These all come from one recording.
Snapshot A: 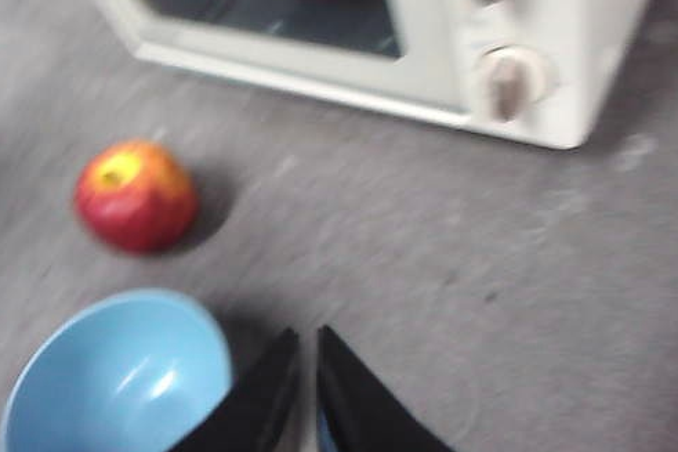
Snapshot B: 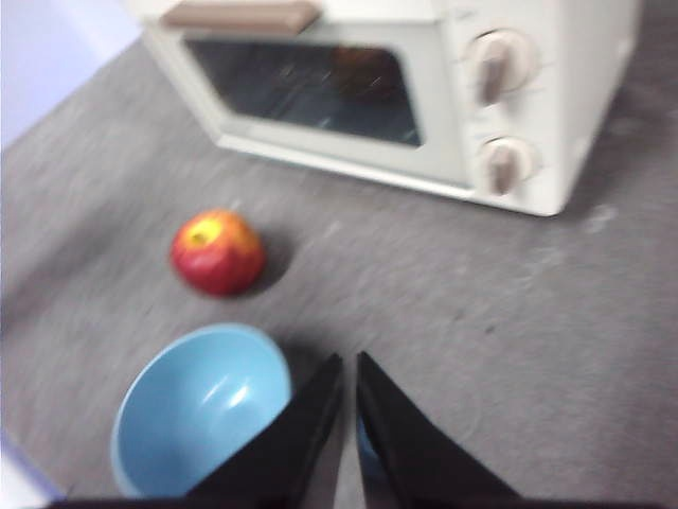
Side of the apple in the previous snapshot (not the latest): left.
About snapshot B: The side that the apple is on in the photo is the left.
